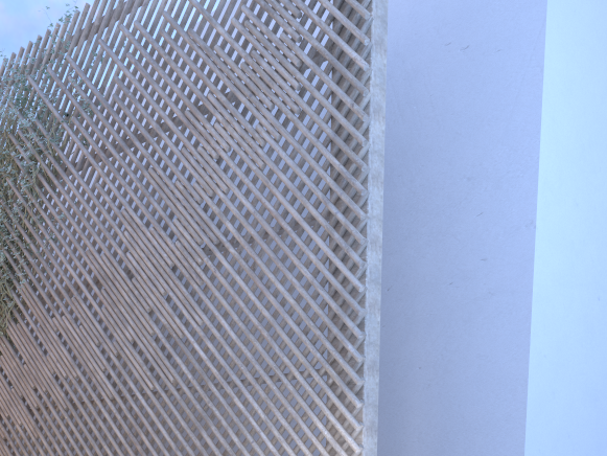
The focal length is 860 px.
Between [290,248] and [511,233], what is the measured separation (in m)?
1.22

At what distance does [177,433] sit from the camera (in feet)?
17.4

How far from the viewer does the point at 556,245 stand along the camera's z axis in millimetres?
5296

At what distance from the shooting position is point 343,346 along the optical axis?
4708 millimetres

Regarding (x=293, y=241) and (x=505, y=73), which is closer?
(x=293, y=241)

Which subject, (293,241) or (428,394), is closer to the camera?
(293,241)

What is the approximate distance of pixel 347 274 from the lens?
4.69m

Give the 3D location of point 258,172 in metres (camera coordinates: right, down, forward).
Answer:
(-0.25, -0.27, 5.26)

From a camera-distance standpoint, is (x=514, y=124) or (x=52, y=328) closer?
(x=514, y=124)

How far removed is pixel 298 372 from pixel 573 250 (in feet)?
5.78

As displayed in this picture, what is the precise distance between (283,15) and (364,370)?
186cm

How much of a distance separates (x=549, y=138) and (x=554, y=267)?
2.10 feet

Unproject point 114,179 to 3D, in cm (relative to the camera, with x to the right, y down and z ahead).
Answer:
(-122, -29, 622)

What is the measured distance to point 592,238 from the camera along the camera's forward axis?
557cm

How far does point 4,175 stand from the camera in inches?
276

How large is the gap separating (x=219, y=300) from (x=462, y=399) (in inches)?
59.9

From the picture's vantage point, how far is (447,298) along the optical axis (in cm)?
549

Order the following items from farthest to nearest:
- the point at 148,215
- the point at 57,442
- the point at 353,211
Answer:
the point at 57,442 → the point at 148,215 → the point at 353,211

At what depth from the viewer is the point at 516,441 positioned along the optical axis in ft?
16.0

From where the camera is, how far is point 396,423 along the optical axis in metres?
5.55

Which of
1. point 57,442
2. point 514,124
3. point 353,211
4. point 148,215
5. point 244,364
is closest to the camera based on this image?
point 353,211

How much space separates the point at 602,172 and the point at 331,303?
196cm

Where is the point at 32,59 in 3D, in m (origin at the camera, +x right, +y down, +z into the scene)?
(-1.86, -1.06, 6.94)
